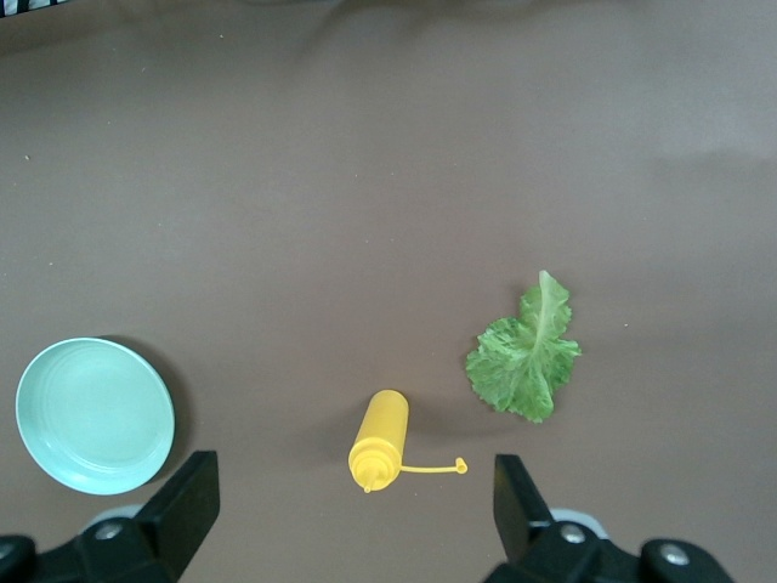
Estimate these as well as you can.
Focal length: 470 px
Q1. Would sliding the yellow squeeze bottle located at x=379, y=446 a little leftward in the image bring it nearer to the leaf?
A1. No.

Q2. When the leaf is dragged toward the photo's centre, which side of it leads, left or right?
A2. Left.

